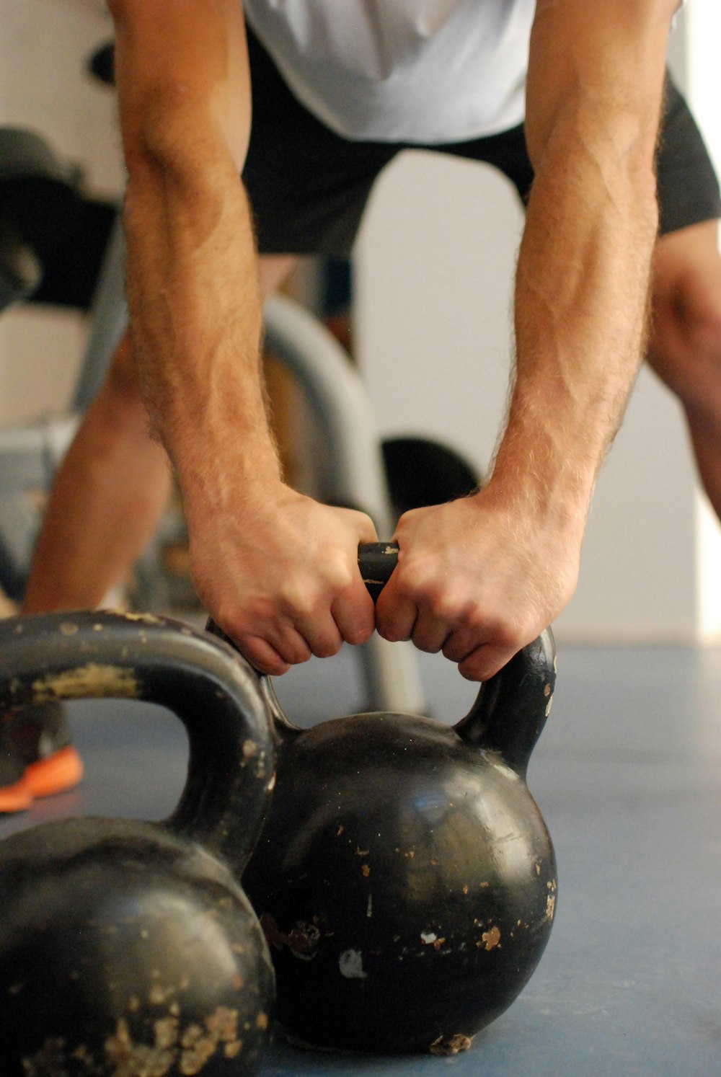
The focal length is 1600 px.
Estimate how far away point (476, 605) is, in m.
0.845
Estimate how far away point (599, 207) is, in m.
0.956
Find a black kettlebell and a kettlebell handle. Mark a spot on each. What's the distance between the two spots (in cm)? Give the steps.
Black kettlebell: pixel (407, 863), depth ≈ 81.8 cm
Kettlebell handle: pixel (494, 700), depth ≈ 87.6 cm
Gap across the image ≈ 9.2 cm
Depth gap = 87.6 − 81.8 = 5.8 cm
Straight-line distance = √(gap across the image² + depth gap²) = √(9.2² + 5.8²) = 10.9 cm
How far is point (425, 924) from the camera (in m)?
0.813
